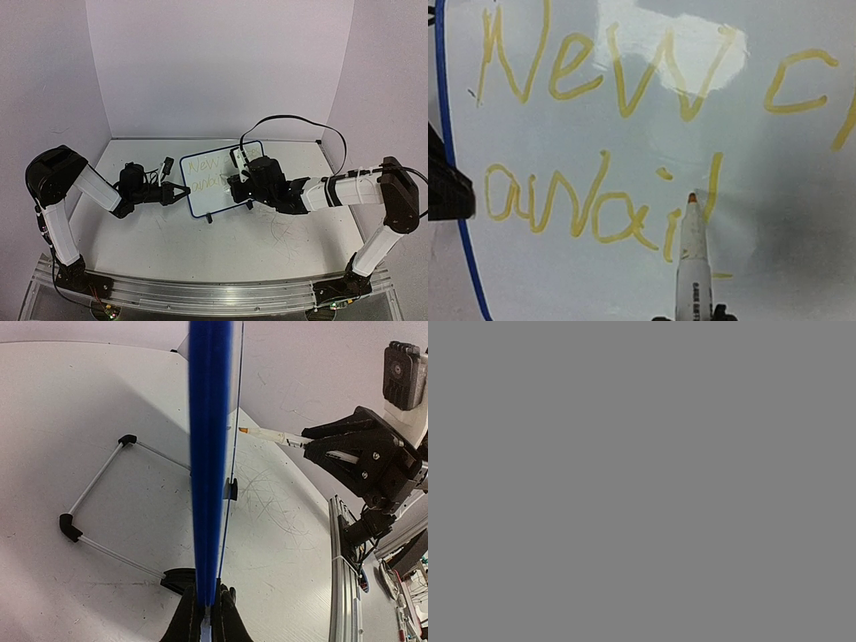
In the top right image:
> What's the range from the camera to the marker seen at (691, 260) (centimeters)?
11.3 centimeters
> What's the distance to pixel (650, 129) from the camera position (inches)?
5.6 inches
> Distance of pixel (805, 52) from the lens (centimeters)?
11.6 centimeters
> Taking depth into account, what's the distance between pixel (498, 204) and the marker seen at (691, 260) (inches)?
4.2 inches
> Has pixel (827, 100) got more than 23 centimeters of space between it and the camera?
Nope
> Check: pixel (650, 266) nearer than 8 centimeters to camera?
Nope
